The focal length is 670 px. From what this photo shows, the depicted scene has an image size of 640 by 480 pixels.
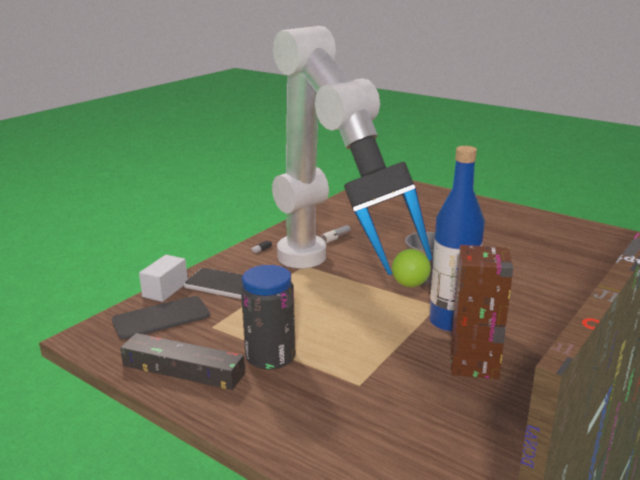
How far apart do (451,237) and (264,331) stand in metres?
0.322

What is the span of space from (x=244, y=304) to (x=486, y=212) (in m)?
0.789

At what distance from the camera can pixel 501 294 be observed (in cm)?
92.6

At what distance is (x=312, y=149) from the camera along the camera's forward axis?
48.40 inches

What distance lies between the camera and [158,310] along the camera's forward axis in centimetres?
115.7

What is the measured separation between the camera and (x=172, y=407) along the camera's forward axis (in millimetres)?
933

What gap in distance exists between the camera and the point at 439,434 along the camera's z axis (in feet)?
2.883

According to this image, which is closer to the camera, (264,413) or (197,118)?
(264,413)

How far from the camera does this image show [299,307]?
117.7 centimetres

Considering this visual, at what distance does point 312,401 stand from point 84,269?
2.235 m

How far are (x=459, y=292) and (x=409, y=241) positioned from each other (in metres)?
0.338

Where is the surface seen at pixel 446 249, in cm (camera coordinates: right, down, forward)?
(19.9, 1.5, 104.8)

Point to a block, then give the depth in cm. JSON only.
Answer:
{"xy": [163, 277], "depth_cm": 118.9}

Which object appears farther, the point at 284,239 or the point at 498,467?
the point at 284,239

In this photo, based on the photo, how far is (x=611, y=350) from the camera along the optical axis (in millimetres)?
669

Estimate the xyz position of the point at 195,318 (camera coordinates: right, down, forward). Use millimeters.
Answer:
(-212, 134, 1135)

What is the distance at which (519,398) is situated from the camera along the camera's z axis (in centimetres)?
94.4

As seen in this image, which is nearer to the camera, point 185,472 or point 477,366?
point 477,366

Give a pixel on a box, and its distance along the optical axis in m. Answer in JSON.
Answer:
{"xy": [480, 311], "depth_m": 0.942}
